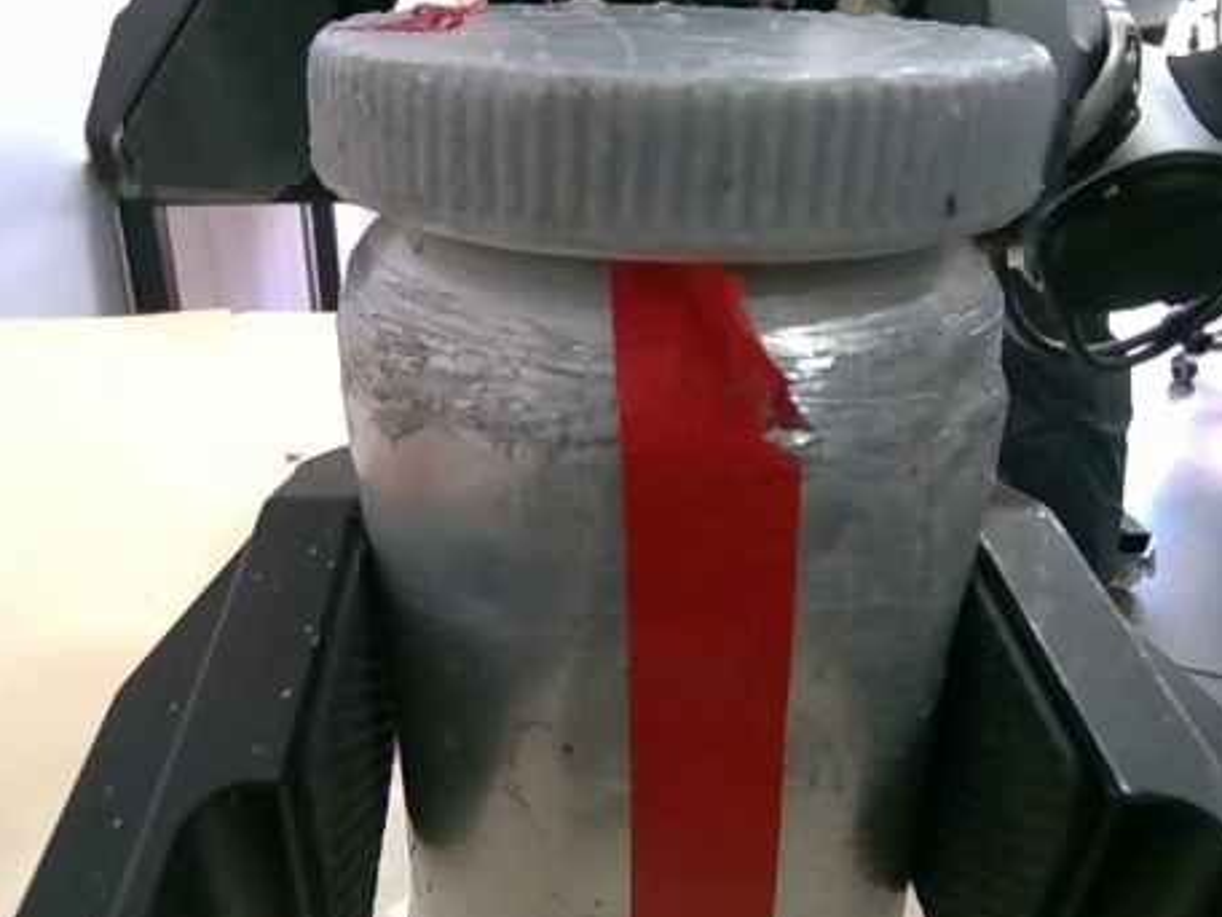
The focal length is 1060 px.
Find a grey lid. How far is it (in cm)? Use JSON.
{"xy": [698, 132], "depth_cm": 5.5}
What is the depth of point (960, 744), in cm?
7.2
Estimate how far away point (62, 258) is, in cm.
106.6
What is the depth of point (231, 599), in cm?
7.1
